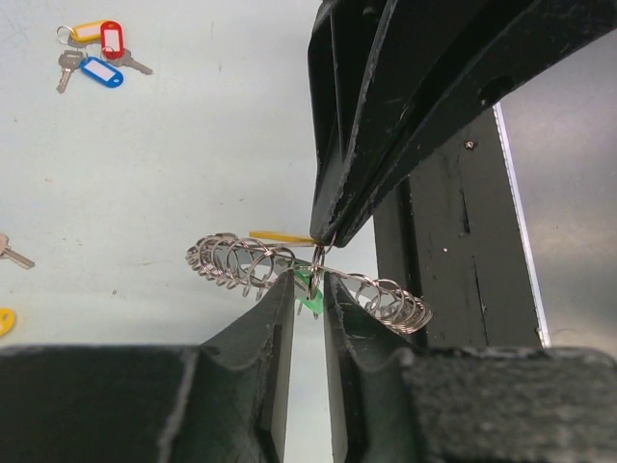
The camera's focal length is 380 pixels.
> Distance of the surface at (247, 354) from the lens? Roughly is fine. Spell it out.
seven centimetres
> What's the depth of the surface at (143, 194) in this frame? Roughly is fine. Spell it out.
thirty-seven centimetres
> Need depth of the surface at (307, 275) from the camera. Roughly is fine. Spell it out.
sixteen centimetres
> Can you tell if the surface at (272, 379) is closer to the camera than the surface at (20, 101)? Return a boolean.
true
